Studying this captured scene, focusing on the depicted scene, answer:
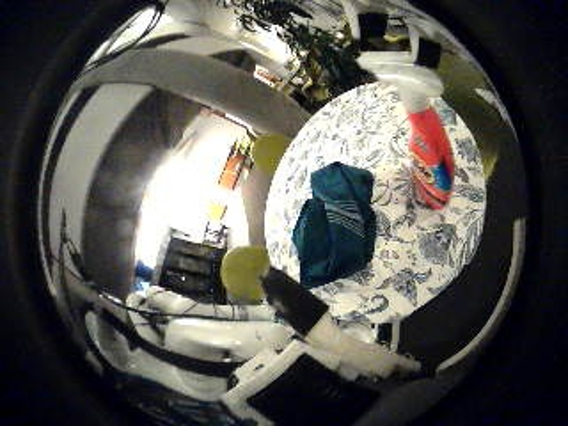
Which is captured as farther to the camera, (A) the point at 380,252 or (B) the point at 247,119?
(B) the point at 247,119

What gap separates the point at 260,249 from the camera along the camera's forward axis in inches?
47.43

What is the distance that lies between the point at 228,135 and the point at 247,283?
16.665 ft

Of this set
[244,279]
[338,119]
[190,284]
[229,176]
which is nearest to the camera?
[338,119]

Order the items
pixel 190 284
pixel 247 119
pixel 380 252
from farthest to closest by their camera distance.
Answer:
pixel 190 284 > pixel 247 119 > pixel 380 252

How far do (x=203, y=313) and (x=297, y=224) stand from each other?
0.457m

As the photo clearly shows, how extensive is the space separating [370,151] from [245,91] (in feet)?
5.865

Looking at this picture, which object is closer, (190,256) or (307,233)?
(307,233)

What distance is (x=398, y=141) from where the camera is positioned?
10.70 inches

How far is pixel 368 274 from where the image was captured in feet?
0.866

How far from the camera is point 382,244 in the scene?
0.854 ft

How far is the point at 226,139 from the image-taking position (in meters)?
4.428

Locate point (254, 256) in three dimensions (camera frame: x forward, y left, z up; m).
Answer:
(1.158, 0.252, -0.416)

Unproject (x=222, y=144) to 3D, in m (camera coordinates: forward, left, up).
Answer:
(4.433, 2.218, 2.417)

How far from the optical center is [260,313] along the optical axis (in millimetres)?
535

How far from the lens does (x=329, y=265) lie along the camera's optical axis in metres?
0.272

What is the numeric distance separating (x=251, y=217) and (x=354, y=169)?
311.6 cm

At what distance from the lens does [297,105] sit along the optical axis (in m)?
1.616

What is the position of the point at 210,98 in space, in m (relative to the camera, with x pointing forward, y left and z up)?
(1.258, 0.923, 1.422)

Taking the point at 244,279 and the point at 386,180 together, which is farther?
the point at 244,279

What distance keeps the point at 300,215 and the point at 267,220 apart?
353mm

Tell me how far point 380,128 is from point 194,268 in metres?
4.357

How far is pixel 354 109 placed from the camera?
1.450ft
